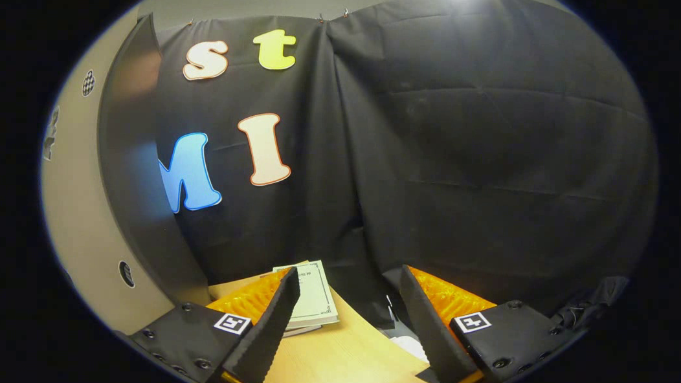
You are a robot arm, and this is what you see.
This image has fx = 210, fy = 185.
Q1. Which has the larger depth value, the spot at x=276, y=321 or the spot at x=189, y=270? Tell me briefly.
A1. Farther: the spot at x=189, y=270

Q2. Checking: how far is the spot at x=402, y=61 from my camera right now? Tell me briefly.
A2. 24.5 inches.

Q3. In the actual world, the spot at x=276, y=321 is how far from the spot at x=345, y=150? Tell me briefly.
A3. Close to 31.9 inches.

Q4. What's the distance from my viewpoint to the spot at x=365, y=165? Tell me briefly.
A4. Maybe 31.6 inches.

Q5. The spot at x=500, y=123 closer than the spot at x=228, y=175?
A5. Yep

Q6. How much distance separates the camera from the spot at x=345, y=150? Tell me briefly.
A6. Its depth is about 33.4 inches.

